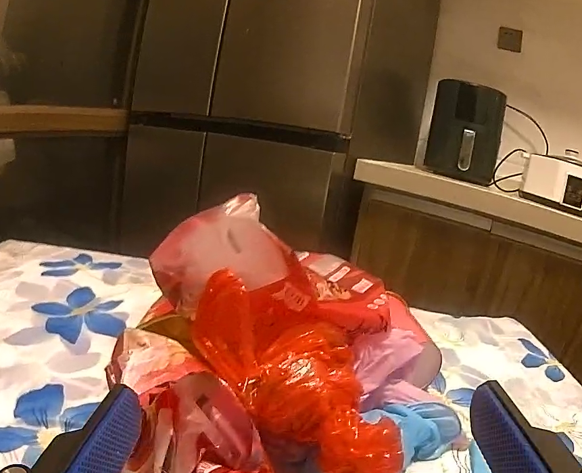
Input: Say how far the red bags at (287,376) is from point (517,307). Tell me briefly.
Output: Roughly 82.5 cm in a straight line.
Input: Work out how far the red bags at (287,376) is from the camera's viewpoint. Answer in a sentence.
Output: Its depth is about 19.3 cm.
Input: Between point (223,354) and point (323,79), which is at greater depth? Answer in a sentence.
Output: I'd go with point (323,79).
